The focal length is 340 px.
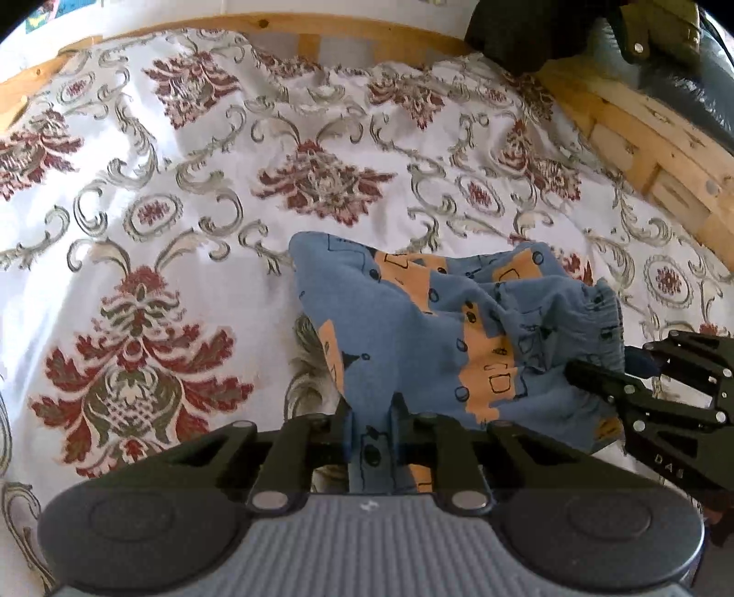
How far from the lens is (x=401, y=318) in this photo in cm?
15.7

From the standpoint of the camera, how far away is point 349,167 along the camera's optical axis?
42.6cm

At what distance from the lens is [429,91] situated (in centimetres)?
50.5

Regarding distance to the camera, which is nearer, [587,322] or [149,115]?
[587,322]

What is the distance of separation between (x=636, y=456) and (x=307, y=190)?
383mm

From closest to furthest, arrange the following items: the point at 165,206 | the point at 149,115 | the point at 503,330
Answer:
1. the point at 503,330
2. the point at 165,206
3. the point at 149,115

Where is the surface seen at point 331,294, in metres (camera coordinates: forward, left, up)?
(0.161, 0.018, 0.012)

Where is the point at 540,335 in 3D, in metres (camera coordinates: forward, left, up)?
(0.200, -0.109, -0.010)

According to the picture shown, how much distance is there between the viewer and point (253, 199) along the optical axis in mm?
336

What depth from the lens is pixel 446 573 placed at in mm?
38

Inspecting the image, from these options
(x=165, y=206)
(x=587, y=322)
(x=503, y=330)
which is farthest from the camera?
(x=165, y=206)

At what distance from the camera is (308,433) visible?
3.65 inches

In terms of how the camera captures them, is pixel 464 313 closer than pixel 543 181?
Yes

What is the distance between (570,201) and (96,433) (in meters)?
0.610

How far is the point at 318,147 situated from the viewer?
1.436 ft

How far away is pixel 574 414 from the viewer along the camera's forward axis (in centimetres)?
18.8

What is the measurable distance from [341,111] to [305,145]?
7.5 centimetres

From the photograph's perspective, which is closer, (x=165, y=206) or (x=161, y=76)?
(x=165, y=206)

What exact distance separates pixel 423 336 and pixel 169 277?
0.212 metres

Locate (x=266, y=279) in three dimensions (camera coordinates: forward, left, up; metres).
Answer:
(0.266, 0.084, 0.032)

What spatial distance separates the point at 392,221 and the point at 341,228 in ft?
0.194

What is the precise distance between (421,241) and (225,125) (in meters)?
0.316

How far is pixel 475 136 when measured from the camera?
1.654ft
